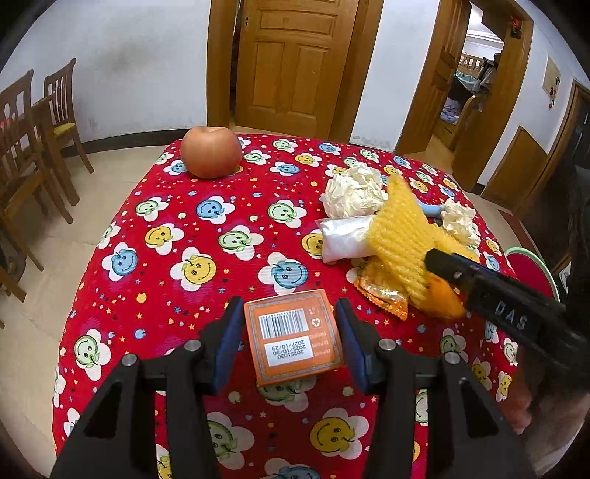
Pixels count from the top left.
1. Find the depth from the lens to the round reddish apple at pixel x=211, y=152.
About 8.9 in.
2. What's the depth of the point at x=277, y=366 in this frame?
About 3.6 in.
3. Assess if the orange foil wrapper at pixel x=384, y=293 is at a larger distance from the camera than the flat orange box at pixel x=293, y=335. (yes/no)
Yes.
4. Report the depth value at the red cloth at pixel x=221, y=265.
About 7.0 in.
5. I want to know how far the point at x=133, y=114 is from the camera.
About 45.7 in.
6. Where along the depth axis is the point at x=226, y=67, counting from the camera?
About 44.2 in.
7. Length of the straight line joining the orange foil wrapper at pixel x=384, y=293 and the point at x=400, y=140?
About 62.9 in.
